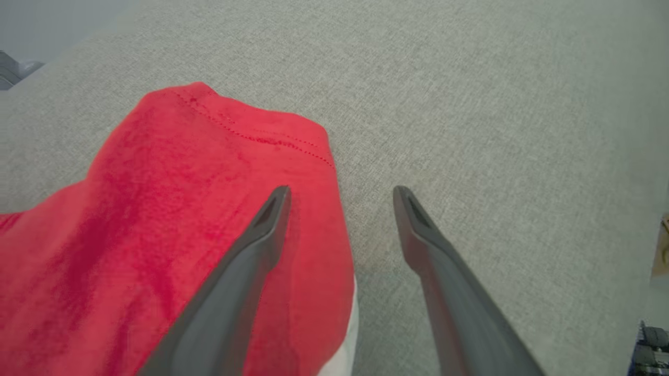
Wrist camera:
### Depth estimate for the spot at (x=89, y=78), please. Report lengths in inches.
7.3 inches from the camera.

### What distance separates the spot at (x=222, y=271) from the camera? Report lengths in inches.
2.6 inches, roughly.

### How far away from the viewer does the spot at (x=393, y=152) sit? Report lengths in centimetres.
14.9 centimetres.

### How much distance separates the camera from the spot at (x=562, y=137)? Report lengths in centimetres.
It's 16.1 centimetres away.

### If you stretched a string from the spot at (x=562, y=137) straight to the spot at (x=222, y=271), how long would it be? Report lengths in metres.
roughly 0.208 metres

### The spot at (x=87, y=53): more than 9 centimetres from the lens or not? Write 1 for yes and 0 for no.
1

